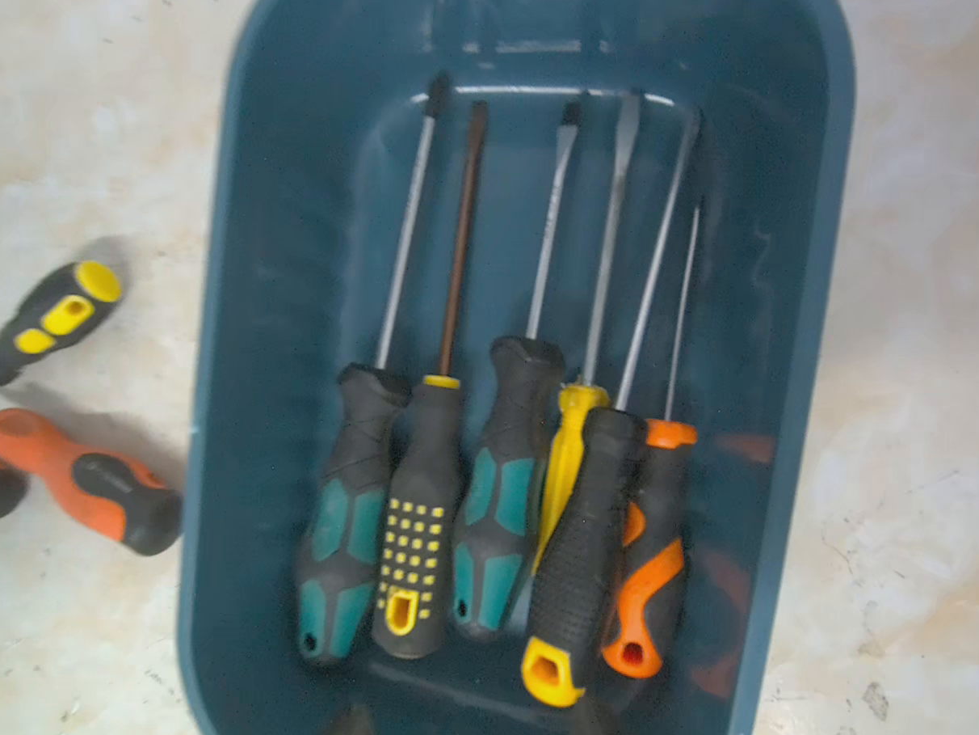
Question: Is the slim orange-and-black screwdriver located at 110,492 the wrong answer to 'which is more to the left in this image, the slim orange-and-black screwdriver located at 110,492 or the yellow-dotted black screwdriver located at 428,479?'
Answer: no

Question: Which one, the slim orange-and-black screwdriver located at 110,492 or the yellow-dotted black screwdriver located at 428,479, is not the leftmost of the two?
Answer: the yellow-dotted black screwdriver

